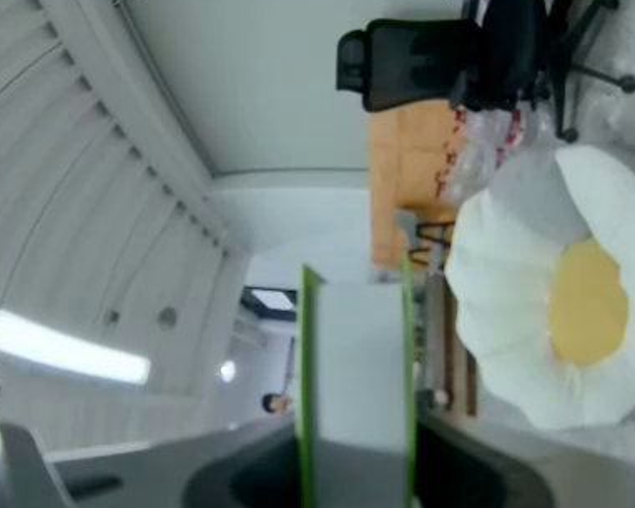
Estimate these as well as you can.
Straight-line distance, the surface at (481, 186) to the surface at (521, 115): 18.4 in.
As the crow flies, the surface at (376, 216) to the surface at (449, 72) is 52.8 in.
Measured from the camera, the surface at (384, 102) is 42.6 in away.
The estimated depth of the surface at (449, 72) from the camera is 35.9 in.
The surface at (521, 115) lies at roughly 36.4 in from the camera.
